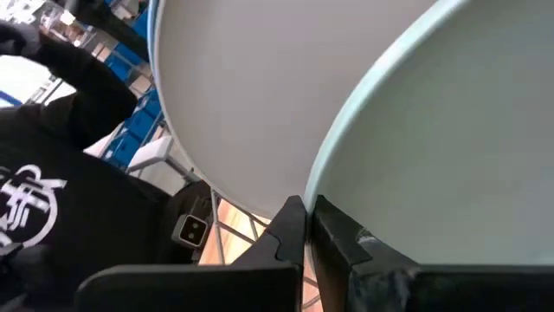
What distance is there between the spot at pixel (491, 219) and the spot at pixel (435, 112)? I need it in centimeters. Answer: about 7.1 cm
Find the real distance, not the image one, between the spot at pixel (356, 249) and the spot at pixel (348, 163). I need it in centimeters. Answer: about 4.9 cm
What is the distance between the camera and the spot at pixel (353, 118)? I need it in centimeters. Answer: about 8.8 cm
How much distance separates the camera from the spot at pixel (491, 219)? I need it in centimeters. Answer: about 13.2 cm
